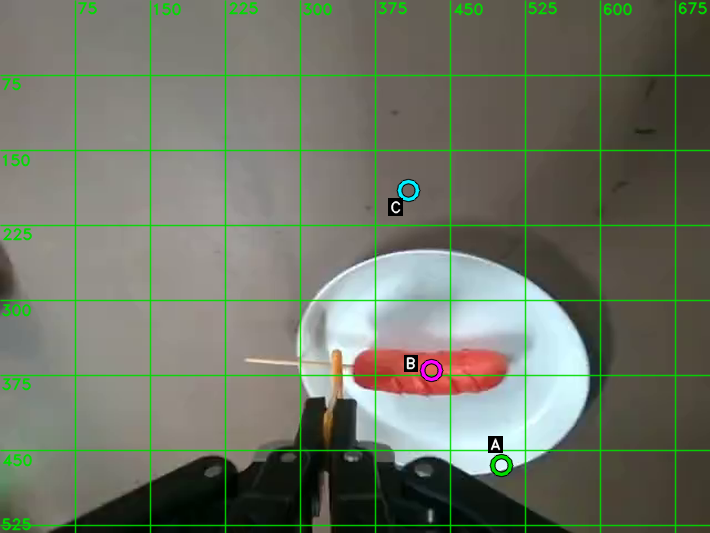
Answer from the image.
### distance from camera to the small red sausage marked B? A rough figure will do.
Approximately 10in.

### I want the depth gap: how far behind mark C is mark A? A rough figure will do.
Approximately 2in.

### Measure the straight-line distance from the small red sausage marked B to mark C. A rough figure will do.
Approximately 4in.

